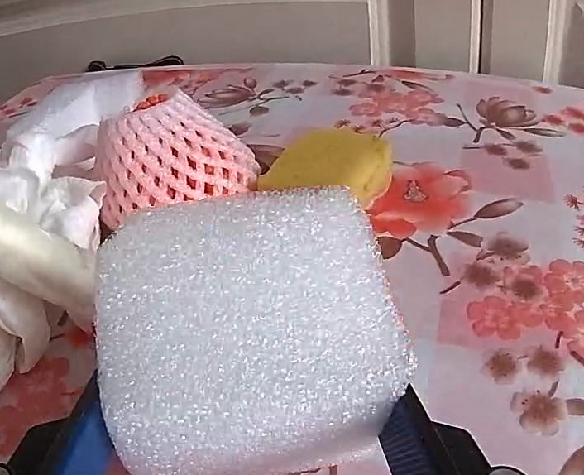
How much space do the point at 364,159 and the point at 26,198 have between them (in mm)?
169

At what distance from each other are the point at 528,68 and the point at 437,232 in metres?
0.265

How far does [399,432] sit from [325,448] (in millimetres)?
18

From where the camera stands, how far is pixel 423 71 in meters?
0.419

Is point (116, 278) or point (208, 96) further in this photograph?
point (208, 96)

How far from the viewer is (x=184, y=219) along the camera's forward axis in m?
0.125

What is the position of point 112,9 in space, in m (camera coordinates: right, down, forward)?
(-0.194, -0.255, 0.502)

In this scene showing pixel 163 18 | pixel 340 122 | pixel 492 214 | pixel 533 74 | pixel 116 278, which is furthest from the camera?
pixel 163 18

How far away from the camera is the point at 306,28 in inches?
18.04

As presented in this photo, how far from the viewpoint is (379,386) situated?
0.329 feet

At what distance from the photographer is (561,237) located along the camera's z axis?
23.7 cm

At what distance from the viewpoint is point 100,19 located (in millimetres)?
514

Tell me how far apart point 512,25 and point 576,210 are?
0.223 meters

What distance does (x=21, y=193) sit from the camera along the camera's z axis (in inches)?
9.03

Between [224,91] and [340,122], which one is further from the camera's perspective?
[224,91]

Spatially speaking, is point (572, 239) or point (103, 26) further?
point (103, 26)

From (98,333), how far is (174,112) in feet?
0.486

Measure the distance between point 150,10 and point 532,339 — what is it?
0.480 metres

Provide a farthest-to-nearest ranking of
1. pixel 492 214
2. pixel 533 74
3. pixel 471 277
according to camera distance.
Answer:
pixel 533 74
pixel 492 214
pixel 471 277

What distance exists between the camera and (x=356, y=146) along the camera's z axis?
25.9cm

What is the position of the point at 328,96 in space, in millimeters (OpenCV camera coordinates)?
(30, -110, 390)

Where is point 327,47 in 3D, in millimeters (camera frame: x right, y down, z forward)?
(36, -180, 463)

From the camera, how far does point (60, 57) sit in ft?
1.848
